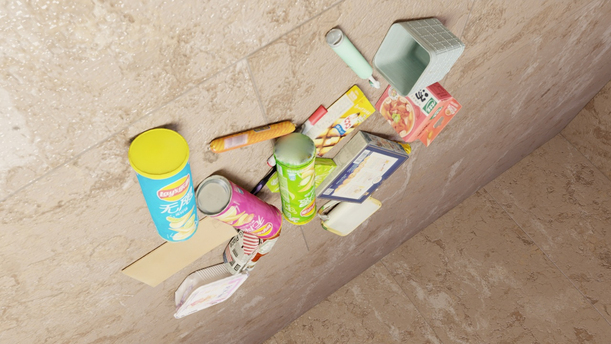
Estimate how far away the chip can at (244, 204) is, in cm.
79.4
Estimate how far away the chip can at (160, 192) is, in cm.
61.7
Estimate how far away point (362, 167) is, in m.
1.004
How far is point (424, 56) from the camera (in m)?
0.675
